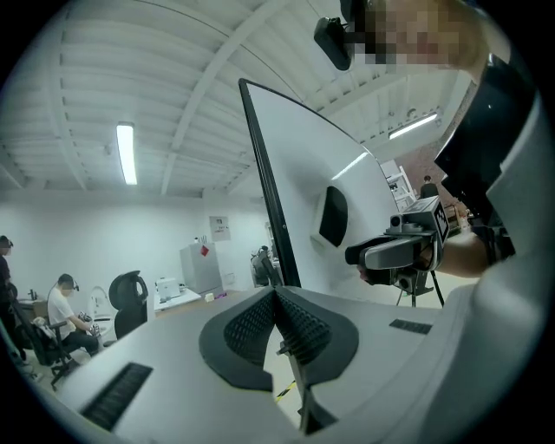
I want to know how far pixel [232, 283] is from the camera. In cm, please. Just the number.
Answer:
295.6
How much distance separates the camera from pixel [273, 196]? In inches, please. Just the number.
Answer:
7.5
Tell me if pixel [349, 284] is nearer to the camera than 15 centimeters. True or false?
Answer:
False.
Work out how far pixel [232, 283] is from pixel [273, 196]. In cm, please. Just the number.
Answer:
335.4
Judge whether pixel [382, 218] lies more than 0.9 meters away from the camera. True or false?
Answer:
False.
